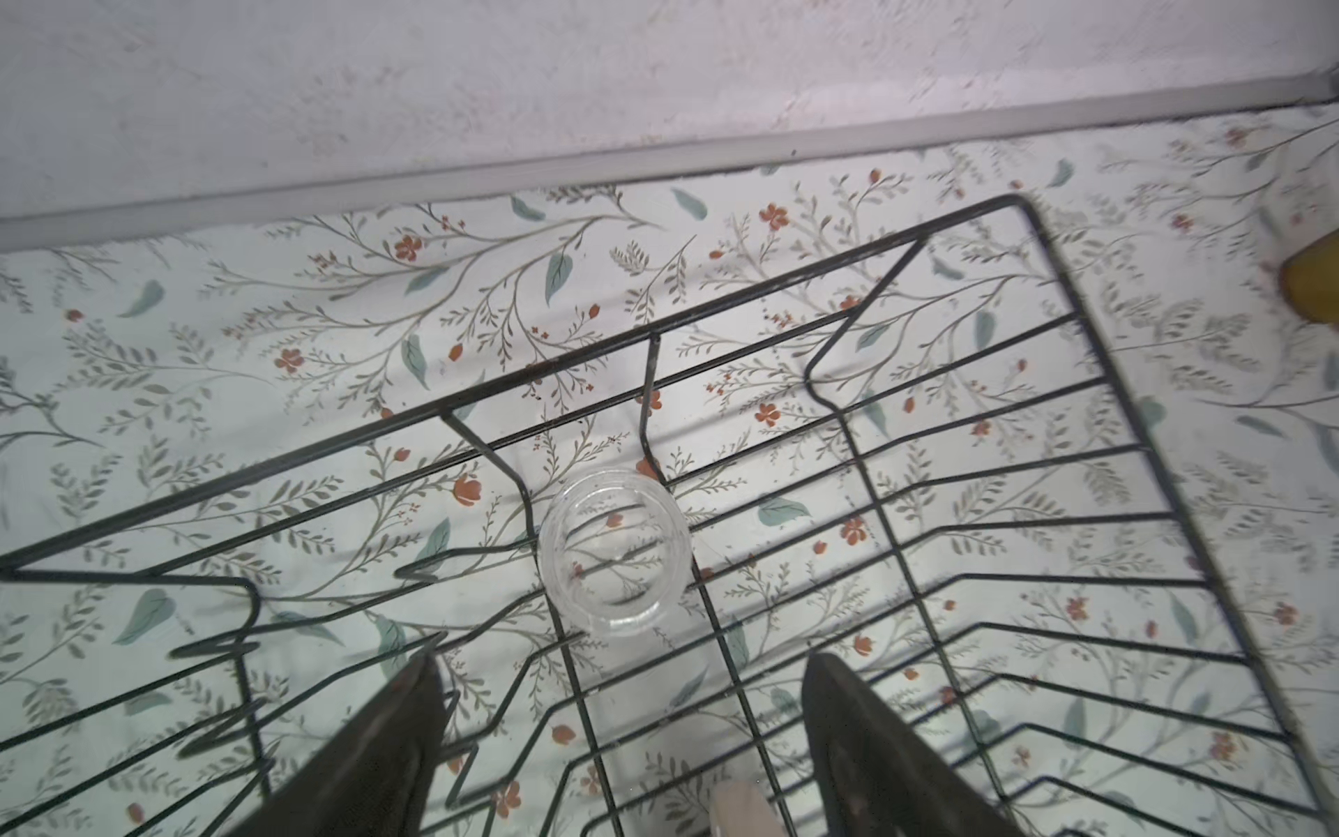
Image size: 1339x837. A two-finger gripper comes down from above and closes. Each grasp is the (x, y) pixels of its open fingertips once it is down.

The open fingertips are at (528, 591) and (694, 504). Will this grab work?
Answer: Yes

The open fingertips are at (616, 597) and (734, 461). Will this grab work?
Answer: No

